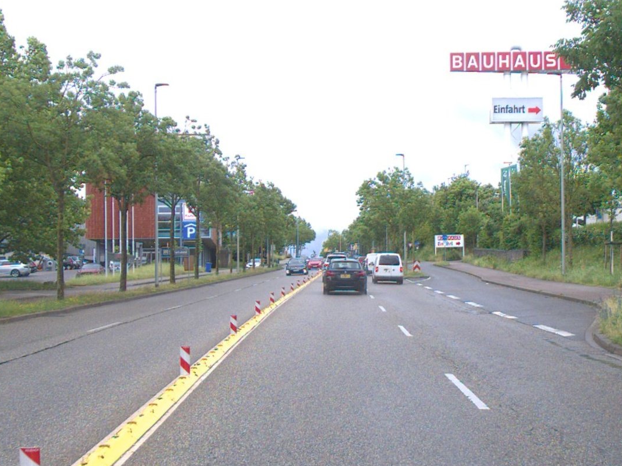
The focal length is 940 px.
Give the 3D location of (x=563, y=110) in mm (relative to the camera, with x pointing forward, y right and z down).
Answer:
(52207, 13986, -6442)

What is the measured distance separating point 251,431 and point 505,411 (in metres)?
2.78

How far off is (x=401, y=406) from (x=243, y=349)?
6166mm

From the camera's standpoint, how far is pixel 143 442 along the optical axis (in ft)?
25.4

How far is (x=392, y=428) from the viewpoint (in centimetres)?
848

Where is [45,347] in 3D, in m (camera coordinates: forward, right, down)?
(17.30, -4.84, 1.99)

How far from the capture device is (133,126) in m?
40.1

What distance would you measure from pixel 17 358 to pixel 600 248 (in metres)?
42.5

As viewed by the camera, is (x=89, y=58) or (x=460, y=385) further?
(x=89, y=58)

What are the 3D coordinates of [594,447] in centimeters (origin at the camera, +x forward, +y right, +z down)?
(783, 238, 171)

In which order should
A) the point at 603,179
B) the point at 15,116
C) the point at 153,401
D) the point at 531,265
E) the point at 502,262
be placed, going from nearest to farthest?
the point at 153,401 < the point at 15,116 < the point at 603,179 < the point at 531,265 < the point at 502,262

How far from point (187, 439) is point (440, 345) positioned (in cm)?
946

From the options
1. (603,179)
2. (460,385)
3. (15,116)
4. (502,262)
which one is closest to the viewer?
(460,385)

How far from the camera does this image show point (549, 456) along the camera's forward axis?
745cm

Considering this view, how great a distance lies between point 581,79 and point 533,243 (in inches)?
2207

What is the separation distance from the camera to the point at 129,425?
314 inches

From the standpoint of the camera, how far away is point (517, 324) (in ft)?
74.1

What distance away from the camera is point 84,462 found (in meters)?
6.94

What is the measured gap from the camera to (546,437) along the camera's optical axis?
820 cm

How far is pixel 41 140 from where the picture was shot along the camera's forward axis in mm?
31342

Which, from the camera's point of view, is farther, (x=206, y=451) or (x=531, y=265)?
(x=531, y=265)

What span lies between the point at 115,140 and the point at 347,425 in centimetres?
2642

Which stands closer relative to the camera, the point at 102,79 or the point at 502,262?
the point at 102,79
